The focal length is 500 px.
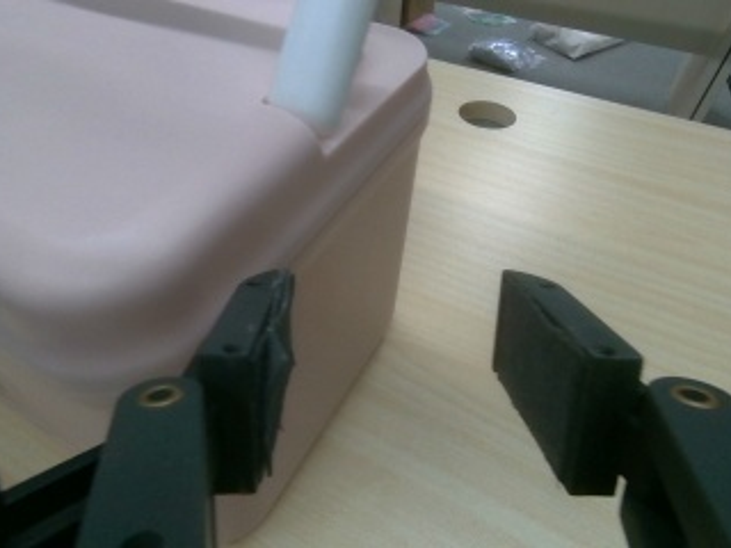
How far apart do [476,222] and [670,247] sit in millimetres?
125

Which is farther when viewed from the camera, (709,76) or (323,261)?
(709,76)

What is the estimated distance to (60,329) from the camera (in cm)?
9.1

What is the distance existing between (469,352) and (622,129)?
28.6cm

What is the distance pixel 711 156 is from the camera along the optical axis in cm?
40.6

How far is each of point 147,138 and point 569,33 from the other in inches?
88.73

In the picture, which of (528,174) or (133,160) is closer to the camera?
(133,160)

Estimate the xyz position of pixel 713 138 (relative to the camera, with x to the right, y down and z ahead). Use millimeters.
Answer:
(293, -114, 424)

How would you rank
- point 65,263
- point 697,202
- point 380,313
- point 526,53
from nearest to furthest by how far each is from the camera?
point 65,263 → point 380,313 → point 697,202 → point 526,53

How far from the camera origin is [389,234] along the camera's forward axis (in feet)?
0.667

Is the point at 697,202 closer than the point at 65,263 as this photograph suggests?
No

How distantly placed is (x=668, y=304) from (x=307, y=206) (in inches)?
9.98

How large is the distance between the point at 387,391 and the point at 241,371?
0.598ft

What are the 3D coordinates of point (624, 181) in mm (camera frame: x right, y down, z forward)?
(193, -69, 376)

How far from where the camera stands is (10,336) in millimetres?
98

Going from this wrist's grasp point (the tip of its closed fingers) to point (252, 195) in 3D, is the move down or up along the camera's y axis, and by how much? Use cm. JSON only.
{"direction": "up", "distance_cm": 2.5}

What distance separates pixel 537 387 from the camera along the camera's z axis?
0.085 metres

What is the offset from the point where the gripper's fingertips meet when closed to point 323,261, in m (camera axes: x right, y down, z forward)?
(-0.018, -0.010, 0.041)

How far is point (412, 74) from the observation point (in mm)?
162

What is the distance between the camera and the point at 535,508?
8.27 inches

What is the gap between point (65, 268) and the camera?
9.0cm

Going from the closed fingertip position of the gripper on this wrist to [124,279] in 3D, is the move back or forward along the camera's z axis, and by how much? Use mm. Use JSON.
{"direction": "back", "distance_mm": 21}

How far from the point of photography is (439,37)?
6.608 ft

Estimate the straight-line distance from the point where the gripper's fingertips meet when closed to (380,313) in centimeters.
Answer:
12.7

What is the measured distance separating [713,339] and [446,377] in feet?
0.502

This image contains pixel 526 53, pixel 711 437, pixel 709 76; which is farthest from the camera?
pixel 526 53

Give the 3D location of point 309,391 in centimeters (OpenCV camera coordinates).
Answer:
(-2.1, 4.5, 18.9)
